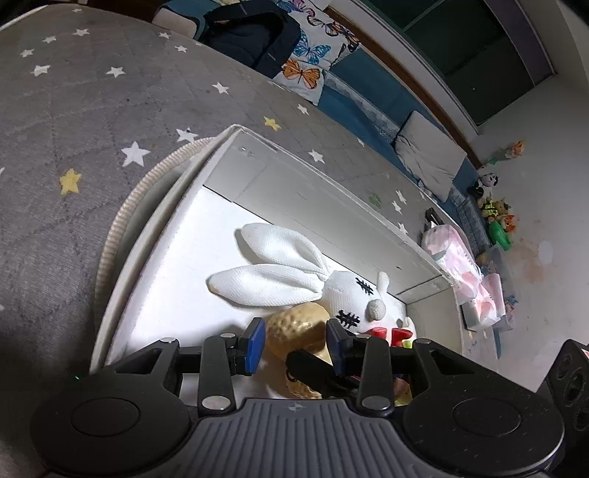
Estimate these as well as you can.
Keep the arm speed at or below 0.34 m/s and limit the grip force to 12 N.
Q: Pick the nearer of the pink pack at column 464, row 267 and the point at column 291, row 273. Answer in a sentence.
A: Between the pink pack at column 464, row 267 and the point at column 291, row 273, the lens is nearest to the point at column 291, row 273.
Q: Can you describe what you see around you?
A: My gripper is reaching into a white open box that holds soft toys, including a white one with long floppy parts and a tan rounded item near my jaws. The box rests on a grey cloth printed with white and yellow stars. Behind it are cushions, one with a butterfly print, some pink packages and a few small colourful toys by a white wall.
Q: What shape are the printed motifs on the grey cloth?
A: They are five-pointed stars.
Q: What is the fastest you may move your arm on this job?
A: 0.34 m/s
Q: Estimate the camera's range to point column 345, row 252. In meters, please. Answer in a sentence.
A: The camera sees point column 345, row 252 at a depth of 0.242 metres.
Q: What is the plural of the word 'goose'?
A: Geese
